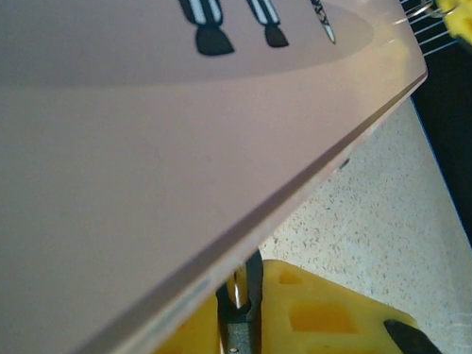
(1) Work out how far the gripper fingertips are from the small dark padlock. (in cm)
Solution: 2.6 cm.
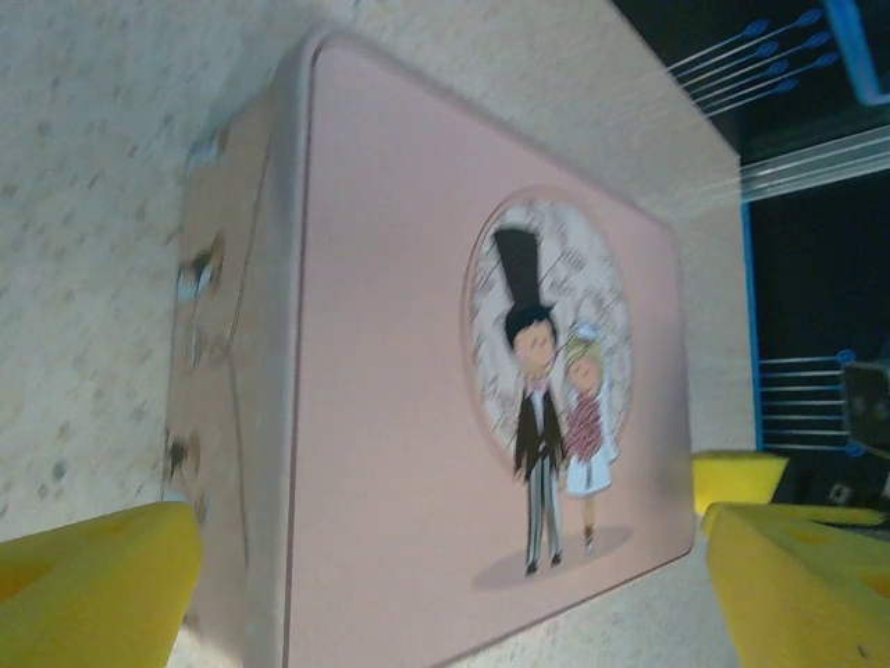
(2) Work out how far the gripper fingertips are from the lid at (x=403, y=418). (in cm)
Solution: 6.0 cm.
